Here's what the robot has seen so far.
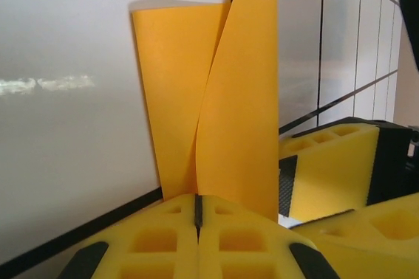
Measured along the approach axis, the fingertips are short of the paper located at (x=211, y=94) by 2.2 cm.
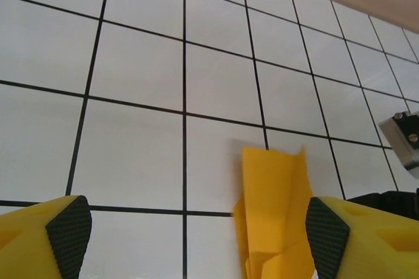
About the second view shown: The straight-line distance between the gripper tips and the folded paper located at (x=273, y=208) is 22.2 cm.
